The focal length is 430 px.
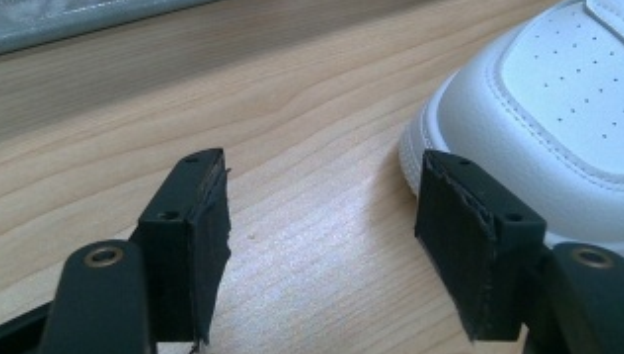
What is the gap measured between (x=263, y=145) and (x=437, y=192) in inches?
3.63

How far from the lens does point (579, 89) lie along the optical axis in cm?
15.2

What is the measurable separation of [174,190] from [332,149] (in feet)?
0.346

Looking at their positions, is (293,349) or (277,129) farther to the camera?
(277,129)

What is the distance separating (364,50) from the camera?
0.224m

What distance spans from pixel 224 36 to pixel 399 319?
0.496ft

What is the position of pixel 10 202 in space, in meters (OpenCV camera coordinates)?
(-0.104, 0.009, 0.142)

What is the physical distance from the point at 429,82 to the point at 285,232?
115 millimetres

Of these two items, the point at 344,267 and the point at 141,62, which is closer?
the point at 344,267

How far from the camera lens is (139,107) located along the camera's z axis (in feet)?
0.574

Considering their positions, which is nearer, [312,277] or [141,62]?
[312,277]

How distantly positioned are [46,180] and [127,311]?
0.375 ft

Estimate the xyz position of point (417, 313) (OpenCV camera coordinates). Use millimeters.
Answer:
(37, 48, 151)

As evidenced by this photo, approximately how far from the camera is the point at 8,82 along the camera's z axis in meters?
0.169

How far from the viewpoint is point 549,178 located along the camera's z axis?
14.3 cm

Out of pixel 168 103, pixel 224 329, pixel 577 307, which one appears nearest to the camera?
pixel 577 307

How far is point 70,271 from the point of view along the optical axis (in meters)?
0.068

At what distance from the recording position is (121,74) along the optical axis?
0.600 feet

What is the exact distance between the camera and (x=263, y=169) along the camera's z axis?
172 mm

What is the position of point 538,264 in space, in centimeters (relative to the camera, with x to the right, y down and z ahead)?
(4.1, 1.6, 7.9)

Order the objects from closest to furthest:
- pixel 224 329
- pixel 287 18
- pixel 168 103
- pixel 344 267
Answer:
pixel 224 329
pixel 344 267
pixel 168 103
pixel 287 18

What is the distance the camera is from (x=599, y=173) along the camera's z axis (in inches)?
5.52

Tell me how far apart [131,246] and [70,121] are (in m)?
0.114
